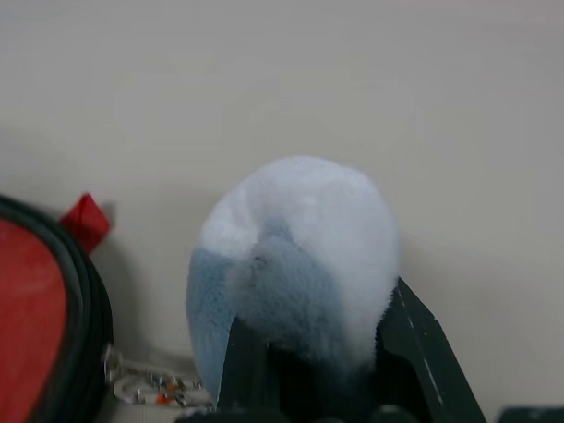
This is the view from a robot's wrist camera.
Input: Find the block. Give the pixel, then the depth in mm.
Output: I can't find the block in this picture.
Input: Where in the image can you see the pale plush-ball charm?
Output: 298,232
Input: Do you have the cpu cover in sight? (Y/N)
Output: N
